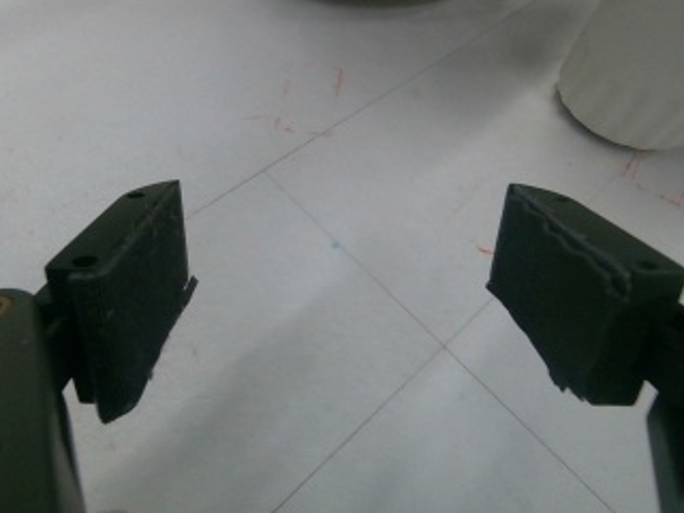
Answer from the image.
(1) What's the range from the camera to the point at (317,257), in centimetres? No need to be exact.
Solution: It's 15 cm away.
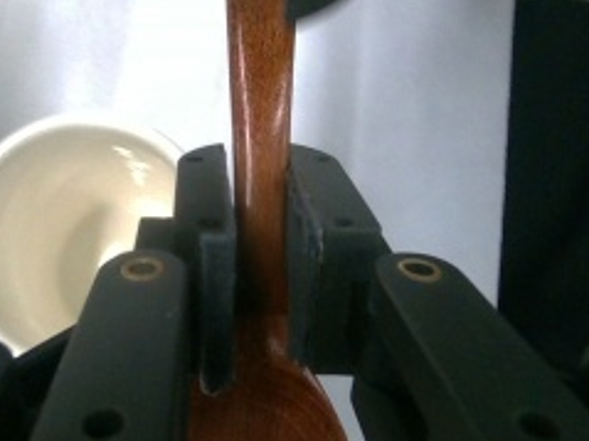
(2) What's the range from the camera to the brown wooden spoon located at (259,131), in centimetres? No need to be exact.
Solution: It's 10 cm away.
